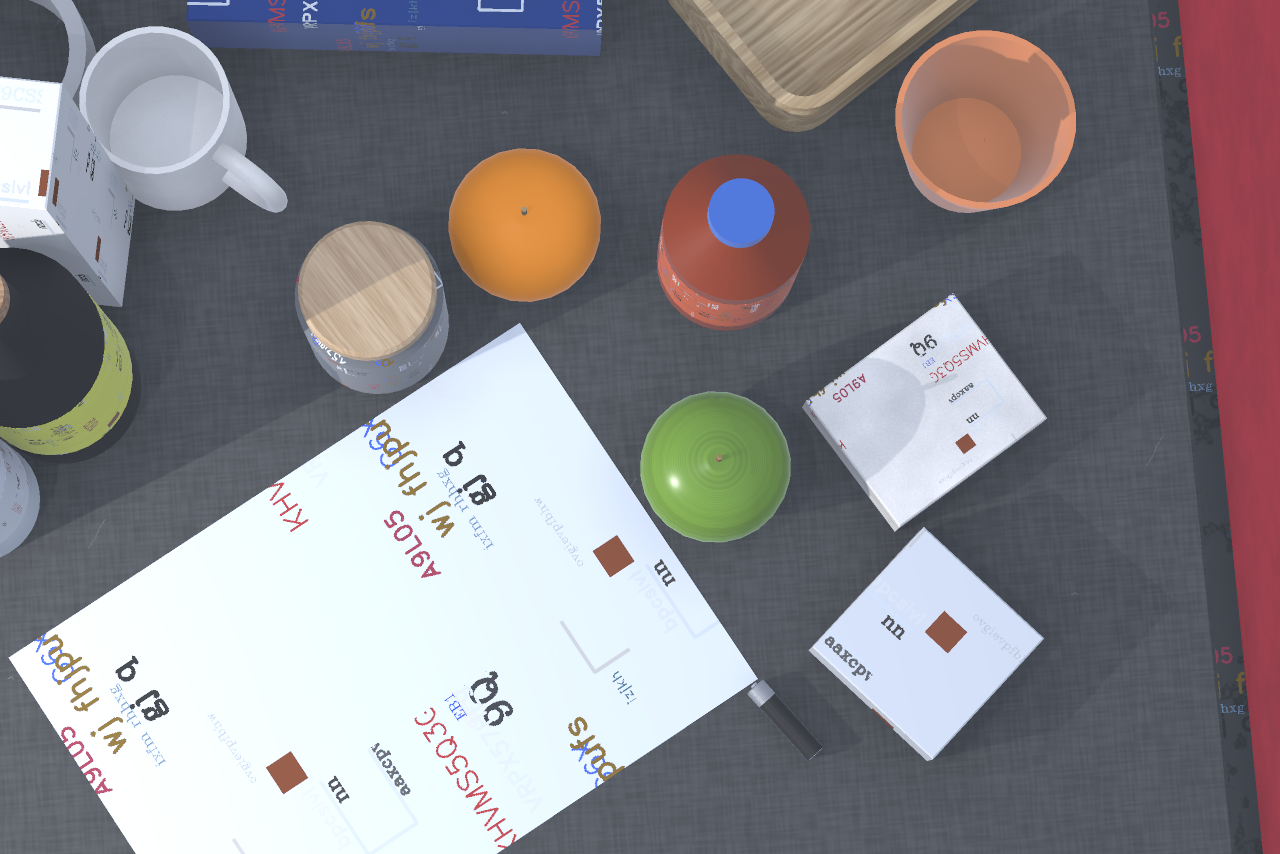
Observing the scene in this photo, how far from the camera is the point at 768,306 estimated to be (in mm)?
1767

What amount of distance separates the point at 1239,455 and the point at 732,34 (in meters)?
0.91

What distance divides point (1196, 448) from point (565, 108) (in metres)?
0.94

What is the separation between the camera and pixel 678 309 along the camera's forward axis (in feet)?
5.94

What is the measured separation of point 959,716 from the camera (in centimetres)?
176.6

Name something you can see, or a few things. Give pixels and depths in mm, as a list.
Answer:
- mug (169, 120): 1816 mm
- battery (785, 720): 1783 mm

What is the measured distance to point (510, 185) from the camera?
5.752 feet

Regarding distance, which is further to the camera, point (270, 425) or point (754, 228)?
point (270, 425)

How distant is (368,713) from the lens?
5.867ft

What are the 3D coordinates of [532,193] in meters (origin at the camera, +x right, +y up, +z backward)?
(-0.051, 0.111, -1.752)

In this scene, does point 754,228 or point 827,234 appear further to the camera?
point 827,234

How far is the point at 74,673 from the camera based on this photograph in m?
1.79

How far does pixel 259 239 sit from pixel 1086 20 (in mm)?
425

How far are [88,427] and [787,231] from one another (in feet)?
1.11

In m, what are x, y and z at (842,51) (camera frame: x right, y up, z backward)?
(0.100, 0.186, -1.829)

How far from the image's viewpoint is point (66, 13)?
1.78m

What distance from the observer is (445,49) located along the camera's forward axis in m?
1.82
